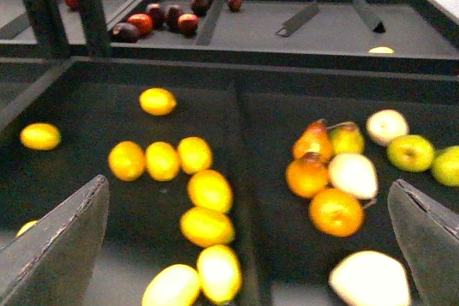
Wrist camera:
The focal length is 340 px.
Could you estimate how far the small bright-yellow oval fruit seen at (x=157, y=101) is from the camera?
845 millimetres
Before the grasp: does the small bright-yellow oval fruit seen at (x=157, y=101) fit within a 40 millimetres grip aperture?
no
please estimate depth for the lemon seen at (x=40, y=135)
741 millimetres
